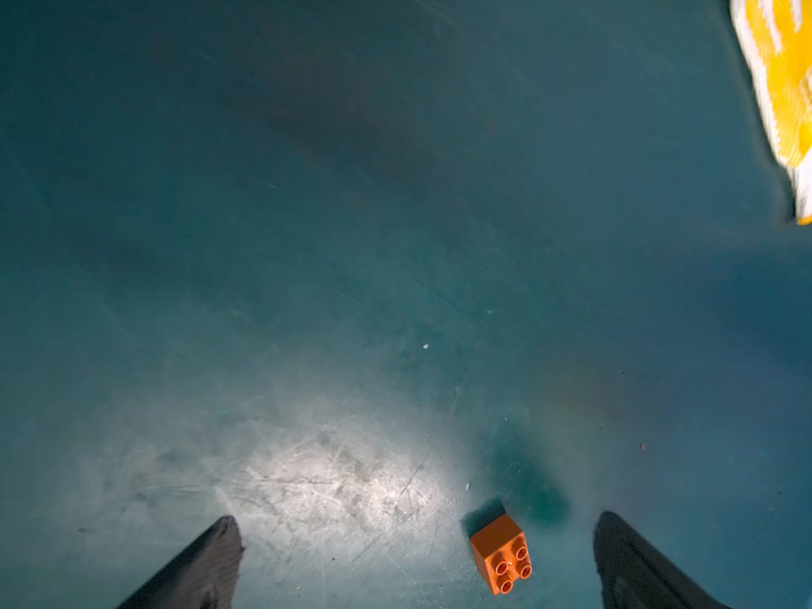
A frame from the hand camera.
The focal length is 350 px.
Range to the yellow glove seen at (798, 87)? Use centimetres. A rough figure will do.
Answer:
About 27 centimetres.
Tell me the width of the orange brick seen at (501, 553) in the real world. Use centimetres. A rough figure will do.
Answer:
About 4 centimetres across.
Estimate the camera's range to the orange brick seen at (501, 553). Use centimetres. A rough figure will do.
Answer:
Looks like 23 centimetres.
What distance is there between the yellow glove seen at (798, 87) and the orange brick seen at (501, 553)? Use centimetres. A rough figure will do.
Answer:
It's about 39 centimetres.
